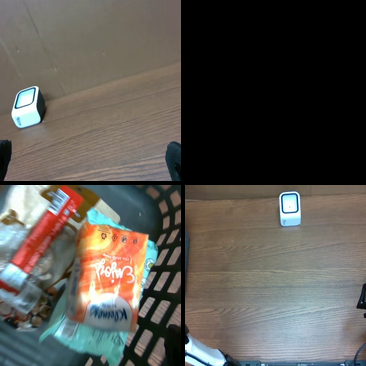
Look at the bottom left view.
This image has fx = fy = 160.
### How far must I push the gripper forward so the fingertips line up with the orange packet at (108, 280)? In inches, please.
1.2 inches.

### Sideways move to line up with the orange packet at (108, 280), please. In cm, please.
2.3 centimetres to the right.

